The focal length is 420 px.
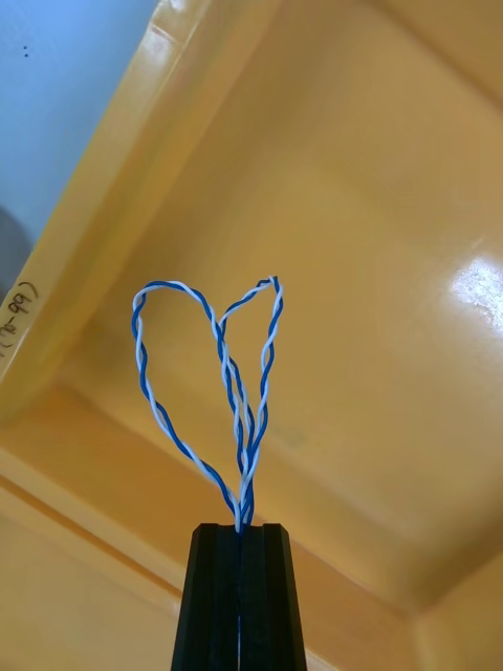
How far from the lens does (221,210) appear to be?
22.4 cm

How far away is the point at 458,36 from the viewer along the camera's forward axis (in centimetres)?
18.7

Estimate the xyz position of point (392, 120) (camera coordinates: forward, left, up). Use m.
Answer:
(0.202, -0.074, 0.106)

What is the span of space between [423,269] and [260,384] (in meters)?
0.112

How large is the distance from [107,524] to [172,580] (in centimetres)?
4.7

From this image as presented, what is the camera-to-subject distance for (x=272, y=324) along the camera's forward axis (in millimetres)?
236

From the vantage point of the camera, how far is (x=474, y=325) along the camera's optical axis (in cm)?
22.6

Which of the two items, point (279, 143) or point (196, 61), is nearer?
point (196, 61)

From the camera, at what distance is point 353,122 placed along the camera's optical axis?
0.204m

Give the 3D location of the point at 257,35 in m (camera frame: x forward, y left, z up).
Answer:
(0.196, -0.007, 0.144)

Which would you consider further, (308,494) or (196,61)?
(308,494)

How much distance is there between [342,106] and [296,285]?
9.2 centimetres

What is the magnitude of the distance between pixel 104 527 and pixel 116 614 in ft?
0.536

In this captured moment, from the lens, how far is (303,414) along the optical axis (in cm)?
25.4

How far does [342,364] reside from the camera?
24.2 cm

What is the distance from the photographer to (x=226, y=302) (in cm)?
23.9

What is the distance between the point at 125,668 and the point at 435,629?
0.826 ft

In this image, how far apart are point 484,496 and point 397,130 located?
223 mm

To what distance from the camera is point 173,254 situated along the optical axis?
23.4 centimetres

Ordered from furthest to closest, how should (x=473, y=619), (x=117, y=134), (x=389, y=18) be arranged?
(x=473, y=619) → (x=389, y=18) → (x=117, y=134)

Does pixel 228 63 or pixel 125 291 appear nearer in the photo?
pixel 228 63

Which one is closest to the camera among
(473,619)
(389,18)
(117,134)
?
(117,134)

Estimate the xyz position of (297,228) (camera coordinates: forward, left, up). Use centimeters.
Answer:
(22.2, -2.9, 5.7)
